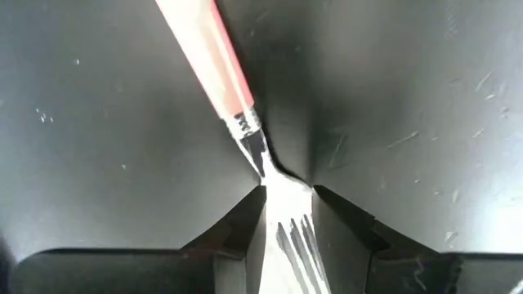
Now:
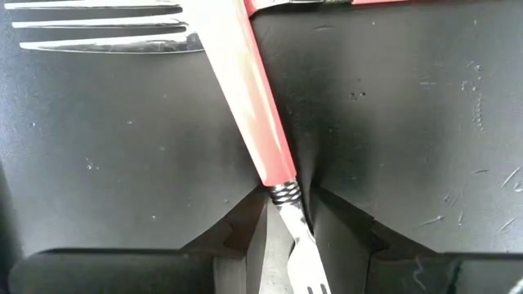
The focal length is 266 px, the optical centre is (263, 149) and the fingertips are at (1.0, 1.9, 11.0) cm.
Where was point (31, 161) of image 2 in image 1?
out of view
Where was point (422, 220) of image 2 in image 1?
[397, 139]
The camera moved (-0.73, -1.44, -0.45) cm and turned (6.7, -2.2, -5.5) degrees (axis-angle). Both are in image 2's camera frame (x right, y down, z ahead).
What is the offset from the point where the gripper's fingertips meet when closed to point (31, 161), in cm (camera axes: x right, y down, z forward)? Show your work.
Match in image 1: out of view, so can't triangulate
Depth by eye ≈ 10.9 cm
Right of the camera ≈ -9.7 cm
Down from the camera ≈ 0.5 cm
From the fingertips = (right, down, depth) − fingertips = (-9.7, 0.5, 10.9) − (1.0, 1.9, 11.0) = (-10.7, -1.4, -0.1) cm
Between the fingers? no
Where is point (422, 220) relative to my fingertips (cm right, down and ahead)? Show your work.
Match in image 1: (397, 139)
Lens distortion: small
Corrected for the turn = (397, 139) rotated by (-6.7, 2.2, 5.5) degrees = (410, 184)
Disparity in y = 184 − 220 = -36 px
Pixels from centre = 184 − 149 = 35 px
Depth = (focal length × move down − pixels from centre × move ahead) / disparity = (266 × (-1.44) − 35 × (-0.45)) / (-36) = (-383.04 − (-15.75)) / (-36) = -367.29 / (-36) = 10.2 cm
Right of the camera = (x − centre x) × depth / focal length = (422 − 263) × 10.2 / 266 = 6.1 cm
Down from the camera = (y − centre y) × depth / focal length = (220 − 149) × 10.2 / 266 = 2.7 cm
From the fingertips = (right, down, depth) − fingertips = (6.1, 2.7, 10.2) − (1.0, 1.9, 11.0) = (5.1, 0.8, -0.8) cm
Between the fingers? no
